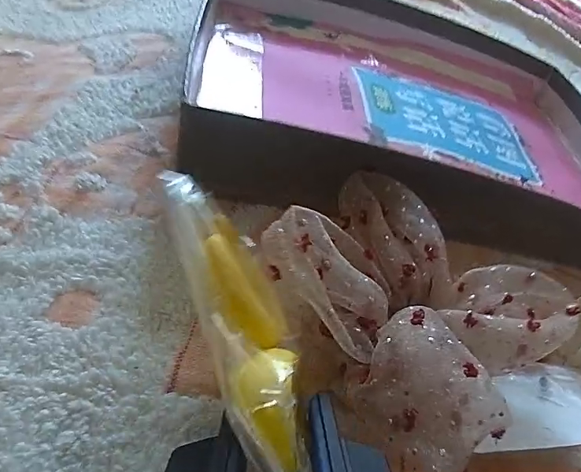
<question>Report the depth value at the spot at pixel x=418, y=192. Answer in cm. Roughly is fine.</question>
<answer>Estimated at 19 centimeters.</answer>
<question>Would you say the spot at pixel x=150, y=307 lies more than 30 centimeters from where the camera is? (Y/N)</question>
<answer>N</answer>
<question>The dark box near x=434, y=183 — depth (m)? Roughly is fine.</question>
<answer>About 0.19 meters from the camera.</answer>
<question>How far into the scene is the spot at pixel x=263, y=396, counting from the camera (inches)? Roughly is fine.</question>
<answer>It's 4 inches away.</answer>
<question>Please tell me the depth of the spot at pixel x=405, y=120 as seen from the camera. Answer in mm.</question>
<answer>The depth is 273 millimeters.</answer>
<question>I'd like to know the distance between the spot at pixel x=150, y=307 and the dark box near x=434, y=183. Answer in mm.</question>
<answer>Close to 118 millimeters.</answer>
